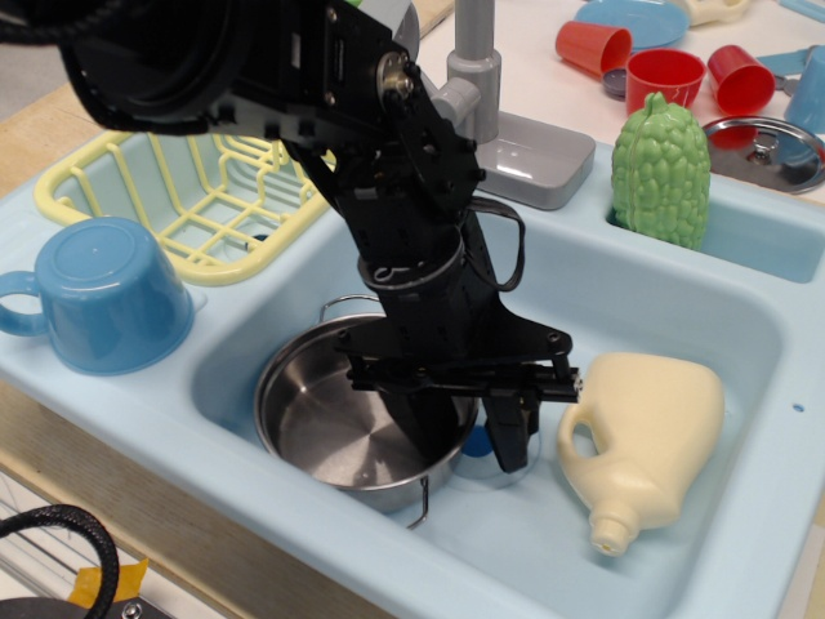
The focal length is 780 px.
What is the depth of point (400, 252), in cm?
27.1
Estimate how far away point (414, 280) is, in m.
0.27
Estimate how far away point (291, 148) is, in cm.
25.7
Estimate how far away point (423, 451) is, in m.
0.35
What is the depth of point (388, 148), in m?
0.28
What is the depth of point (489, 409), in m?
0.31
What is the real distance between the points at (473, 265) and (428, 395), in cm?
6.7
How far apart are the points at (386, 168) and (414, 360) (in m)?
0.08
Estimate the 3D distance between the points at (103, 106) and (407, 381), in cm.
16.9
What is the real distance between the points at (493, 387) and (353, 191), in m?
0.10
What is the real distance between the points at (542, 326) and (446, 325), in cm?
3.9
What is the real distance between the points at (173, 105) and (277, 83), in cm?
3.2
